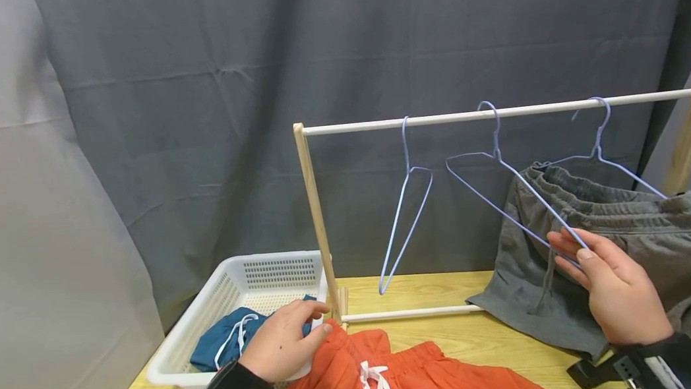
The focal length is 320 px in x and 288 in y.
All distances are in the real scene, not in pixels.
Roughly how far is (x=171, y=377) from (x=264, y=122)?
20.48 inches

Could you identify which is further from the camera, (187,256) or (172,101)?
(187,256)

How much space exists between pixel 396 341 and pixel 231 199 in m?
0.482

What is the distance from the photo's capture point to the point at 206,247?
0.771 meters

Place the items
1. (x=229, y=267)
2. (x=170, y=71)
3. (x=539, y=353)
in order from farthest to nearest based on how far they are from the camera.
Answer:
(x=229, y=267), (x=170, y=71), (x=539, y=353)

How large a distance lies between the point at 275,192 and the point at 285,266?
205mm

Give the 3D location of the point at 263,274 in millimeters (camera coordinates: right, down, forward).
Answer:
(-202, 219, 802)

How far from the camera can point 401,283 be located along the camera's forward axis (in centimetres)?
78.5

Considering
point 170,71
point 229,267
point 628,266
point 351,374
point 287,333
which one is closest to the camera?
point 628,266

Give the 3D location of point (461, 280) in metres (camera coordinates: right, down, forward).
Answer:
(0.276, 0.228, 0.758)

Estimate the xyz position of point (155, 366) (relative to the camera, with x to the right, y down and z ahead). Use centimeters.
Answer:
(-30.7, 30.9, 52.6)

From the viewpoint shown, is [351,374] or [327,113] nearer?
[351,374]

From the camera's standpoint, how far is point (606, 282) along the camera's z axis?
12.58 inches

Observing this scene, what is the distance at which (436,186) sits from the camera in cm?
72.2

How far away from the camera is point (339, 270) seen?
2.540 ft

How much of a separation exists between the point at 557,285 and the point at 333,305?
1.512ft

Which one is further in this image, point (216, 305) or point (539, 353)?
point (216, 305)

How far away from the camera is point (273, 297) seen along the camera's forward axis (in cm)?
80.0

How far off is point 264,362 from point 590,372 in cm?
35.5

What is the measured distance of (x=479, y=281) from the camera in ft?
2.449

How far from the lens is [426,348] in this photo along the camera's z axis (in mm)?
559

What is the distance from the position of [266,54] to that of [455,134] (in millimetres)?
416

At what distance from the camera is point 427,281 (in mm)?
771
